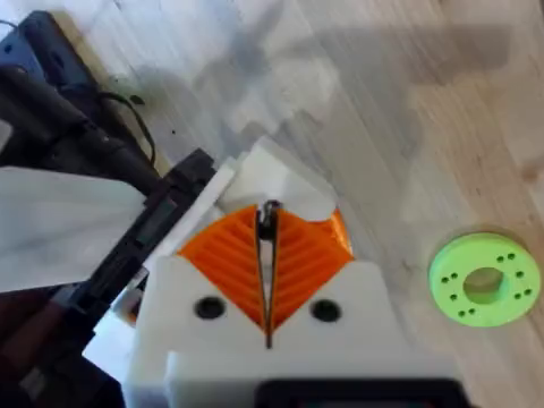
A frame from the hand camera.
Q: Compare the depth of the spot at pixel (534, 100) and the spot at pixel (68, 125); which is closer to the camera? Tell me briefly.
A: The spot at pixel (68, 125) is closest.
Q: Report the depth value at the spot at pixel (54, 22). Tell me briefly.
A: The camera is 37.4 cm from the spot at pixel (54, 22).
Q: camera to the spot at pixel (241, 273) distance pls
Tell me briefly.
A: Its depth is about 13.5 cm.
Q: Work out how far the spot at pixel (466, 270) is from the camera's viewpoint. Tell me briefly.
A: Depth: 37.3 cm.
